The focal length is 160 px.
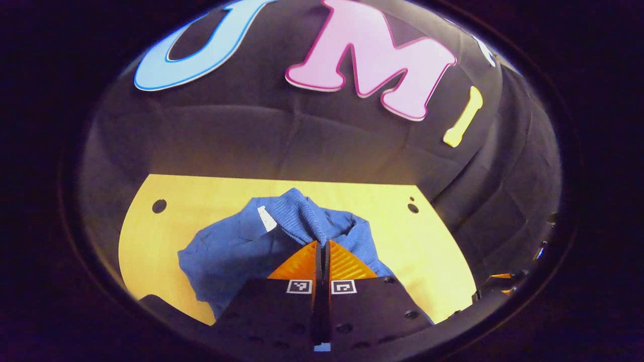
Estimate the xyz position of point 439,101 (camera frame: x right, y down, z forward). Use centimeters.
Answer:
(28.9, -23.0, 26.2)

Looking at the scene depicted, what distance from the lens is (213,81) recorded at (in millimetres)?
186

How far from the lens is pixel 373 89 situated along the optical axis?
0.831ft

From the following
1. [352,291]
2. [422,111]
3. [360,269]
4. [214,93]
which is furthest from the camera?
[422,111]

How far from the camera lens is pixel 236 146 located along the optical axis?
1.085ft

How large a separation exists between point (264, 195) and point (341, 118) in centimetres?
29.3

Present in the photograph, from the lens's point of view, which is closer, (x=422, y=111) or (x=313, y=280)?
(x=313, y=280)

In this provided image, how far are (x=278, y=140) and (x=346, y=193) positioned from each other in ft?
0.905

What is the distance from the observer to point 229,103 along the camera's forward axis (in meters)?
0.243

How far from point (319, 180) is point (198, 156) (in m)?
0.360

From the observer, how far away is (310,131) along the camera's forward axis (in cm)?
32.6

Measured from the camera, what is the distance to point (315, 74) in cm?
22.6

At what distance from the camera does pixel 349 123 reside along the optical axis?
1.072 feet

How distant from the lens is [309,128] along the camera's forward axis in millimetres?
319

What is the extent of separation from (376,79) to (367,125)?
0.127m

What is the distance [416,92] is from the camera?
0.248m

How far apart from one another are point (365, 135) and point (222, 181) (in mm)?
418

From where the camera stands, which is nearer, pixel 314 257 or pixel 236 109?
pixel 314 257

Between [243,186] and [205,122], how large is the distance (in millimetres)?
227

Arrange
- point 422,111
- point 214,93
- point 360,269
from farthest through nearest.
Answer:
point 422,111, point 214,93, point 360,269

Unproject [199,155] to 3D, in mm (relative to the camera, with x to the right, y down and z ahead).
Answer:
(-311, -84, 319)

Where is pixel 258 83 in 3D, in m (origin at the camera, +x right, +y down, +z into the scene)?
(-0.116, -0.213, 0.226)

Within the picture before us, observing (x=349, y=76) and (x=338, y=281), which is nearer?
(x=338, y=281)
